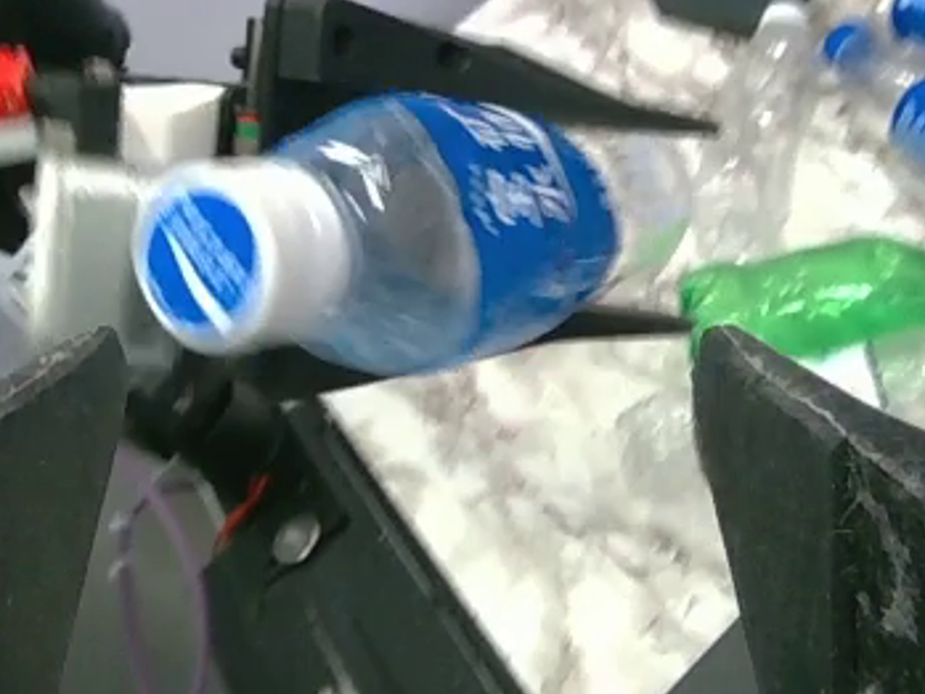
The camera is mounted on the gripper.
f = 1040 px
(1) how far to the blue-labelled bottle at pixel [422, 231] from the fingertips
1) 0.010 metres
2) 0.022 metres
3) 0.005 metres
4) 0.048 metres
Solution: 4) 0.048 metres
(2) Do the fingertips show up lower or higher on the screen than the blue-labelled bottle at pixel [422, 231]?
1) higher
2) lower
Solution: 2) lower
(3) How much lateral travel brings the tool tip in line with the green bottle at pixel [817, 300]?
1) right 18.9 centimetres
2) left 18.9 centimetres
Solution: 1) right 18.9 centimetres
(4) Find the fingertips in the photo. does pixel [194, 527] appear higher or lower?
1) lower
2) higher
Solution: 1) lower
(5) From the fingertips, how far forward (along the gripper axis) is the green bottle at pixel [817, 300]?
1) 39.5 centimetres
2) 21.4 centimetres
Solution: 2) 21.4 centimetres
